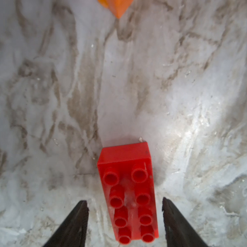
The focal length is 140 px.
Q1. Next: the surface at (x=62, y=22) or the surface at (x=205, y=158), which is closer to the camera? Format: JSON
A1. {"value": "surface at (x=62, y=22)"}

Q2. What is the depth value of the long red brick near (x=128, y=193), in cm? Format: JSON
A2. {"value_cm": 8.4}

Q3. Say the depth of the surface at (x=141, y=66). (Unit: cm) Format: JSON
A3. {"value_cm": 8.1}

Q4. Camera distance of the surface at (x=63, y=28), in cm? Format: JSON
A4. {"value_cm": 7.7}

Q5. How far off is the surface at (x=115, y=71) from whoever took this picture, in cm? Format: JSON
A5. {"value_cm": 8.2}

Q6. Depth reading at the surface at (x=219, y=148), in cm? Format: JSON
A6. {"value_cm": 9.4}

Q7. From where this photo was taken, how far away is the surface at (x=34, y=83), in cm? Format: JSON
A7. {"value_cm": 8.7}

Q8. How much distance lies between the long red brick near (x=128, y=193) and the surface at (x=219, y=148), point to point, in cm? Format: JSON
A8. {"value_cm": 6.8}

